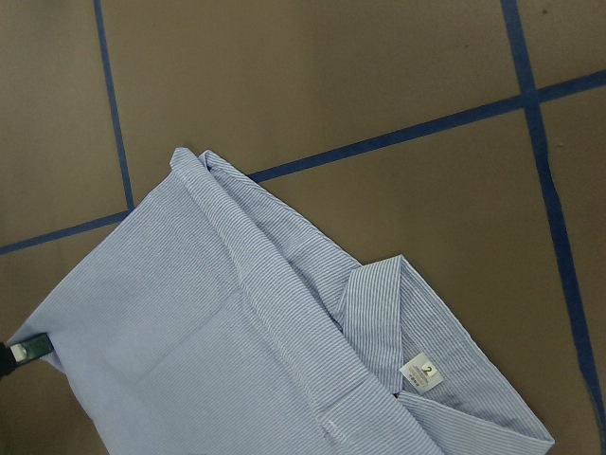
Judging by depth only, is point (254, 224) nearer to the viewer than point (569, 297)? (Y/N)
N
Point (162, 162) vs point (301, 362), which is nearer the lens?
Point (301, 362)
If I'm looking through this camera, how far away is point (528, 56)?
31.2 centimetres
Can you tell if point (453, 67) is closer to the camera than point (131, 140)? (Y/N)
Y
